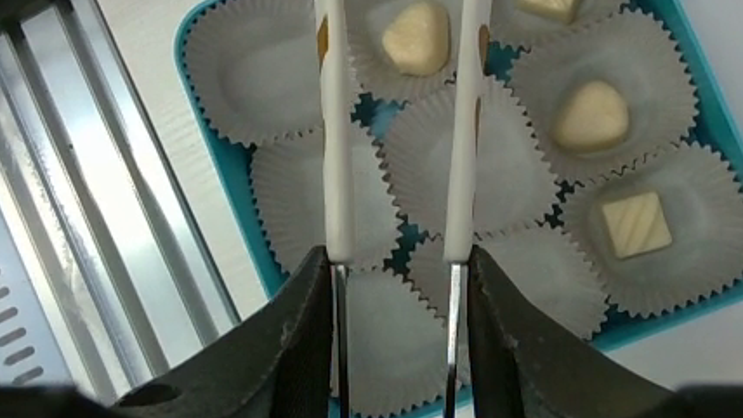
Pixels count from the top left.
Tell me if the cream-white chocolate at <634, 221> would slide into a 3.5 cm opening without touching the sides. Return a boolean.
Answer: true
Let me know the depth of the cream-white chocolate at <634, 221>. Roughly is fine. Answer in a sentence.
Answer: The estimated depth of the cream-white chocolate at <634, 221> from the camera is 28 cm.
